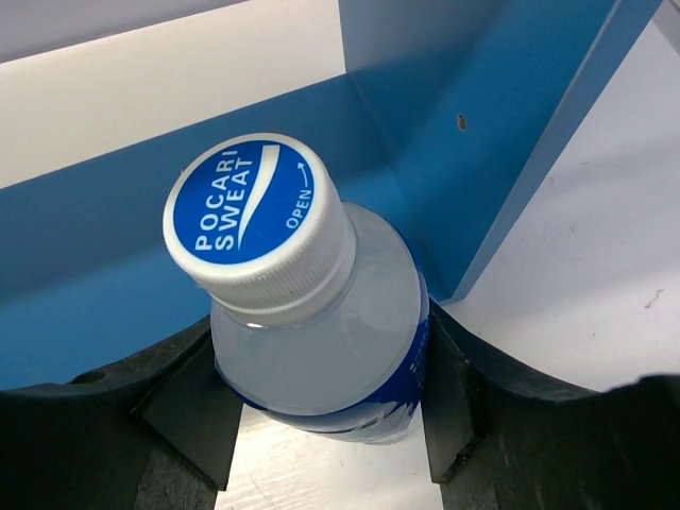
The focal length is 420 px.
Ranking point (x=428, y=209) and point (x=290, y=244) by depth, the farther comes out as point (x=428, y=209).
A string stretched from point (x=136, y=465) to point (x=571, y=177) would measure 313 mm.
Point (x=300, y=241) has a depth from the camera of 67 mm.
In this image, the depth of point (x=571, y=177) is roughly 297 mm.
